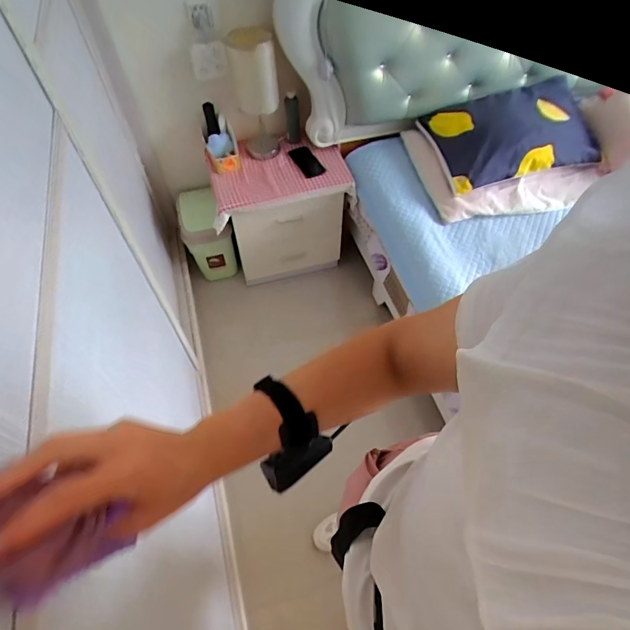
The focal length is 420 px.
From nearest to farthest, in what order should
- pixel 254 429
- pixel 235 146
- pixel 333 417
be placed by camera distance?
pixel 254 429 < pixel 333 417 < pixel 235 146

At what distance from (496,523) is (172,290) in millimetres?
1523

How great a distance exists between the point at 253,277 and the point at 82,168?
3.391 ft

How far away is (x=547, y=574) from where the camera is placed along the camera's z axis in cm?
19.4

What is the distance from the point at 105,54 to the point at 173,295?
2.551 feet

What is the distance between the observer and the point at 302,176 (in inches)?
57.02

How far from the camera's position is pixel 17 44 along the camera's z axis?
1.732 ft

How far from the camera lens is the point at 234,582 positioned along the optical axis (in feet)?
3.237

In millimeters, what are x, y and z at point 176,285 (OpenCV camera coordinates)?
(-533, -114, 1609)

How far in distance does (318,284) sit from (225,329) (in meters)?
0.439

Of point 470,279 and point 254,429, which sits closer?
point 254,429

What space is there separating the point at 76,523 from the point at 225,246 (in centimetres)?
141.5

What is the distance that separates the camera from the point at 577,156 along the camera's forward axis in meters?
1.427

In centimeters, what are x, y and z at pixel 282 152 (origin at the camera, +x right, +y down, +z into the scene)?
(-11.3, -57.2, 147.4)

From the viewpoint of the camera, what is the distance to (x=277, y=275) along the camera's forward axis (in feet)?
5.692

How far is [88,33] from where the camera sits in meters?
1.075

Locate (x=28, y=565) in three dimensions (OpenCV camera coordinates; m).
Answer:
(-0.167, 0.146, 0.244)

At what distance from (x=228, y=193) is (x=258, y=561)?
3.767ft

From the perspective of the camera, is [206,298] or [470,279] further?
[206,298]

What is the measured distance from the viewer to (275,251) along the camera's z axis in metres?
1.635

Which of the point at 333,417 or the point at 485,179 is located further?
the point at 485,179

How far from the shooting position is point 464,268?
4.182ft

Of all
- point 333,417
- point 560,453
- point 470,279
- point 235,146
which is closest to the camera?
point 560,453
